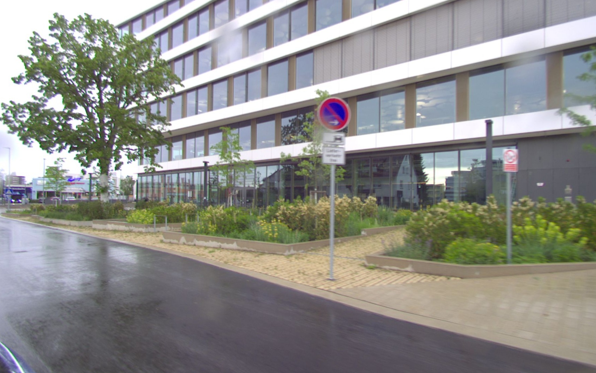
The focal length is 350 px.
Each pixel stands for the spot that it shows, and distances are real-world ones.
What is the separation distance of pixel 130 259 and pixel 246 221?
7.72 m

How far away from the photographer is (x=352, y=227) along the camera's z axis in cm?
1224

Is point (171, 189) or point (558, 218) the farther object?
point (171, 189)

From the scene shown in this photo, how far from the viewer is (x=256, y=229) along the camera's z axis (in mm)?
11274

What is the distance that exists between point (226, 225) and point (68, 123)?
20607 millimetres

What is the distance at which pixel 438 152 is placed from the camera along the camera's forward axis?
78.4 ft

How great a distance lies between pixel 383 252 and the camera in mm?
9035

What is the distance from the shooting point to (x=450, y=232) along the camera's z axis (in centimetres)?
821

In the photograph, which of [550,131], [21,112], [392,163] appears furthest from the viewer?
[21,112]

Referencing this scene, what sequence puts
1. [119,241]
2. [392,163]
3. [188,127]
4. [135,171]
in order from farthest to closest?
1. [135,171]
2. [188,127]
3. [119,241]
4. [392,163]

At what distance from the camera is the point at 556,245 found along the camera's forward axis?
26.3ft

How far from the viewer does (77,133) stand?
2441 centimetres

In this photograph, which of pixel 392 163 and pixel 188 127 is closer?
pixel 392 163

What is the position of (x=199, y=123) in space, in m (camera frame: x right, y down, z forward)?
(-10.68, -6.58, 37.70)

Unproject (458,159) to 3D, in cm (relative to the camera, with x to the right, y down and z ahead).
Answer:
(1052, -170, 2296)

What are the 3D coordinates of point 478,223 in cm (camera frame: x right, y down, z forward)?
(419, 85, 814)

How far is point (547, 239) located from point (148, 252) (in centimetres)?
1055

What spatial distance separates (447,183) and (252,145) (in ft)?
92.8

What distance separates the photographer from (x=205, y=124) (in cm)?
3701

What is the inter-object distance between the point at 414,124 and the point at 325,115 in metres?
19.5

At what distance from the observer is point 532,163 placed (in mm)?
20609

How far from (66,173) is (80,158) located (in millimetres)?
23381

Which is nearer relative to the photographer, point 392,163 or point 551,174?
point 392,163
